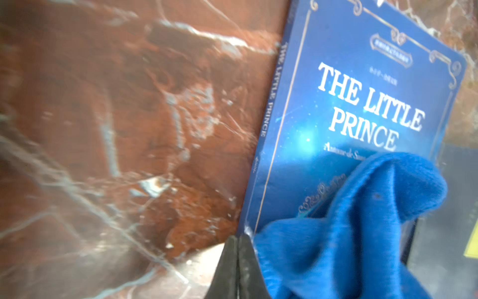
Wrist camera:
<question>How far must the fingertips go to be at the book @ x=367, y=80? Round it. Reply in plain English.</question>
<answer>The fingertips are 13 cm from the book @ x=367, y=80.</answer>
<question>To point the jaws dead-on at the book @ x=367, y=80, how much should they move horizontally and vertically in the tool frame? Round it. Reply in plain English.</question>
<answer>In gripper coordinates, pointing the fingers straight at the book @ x=367, y=80 calls for a shift of 9 cm right and 7 cm up.</answer>
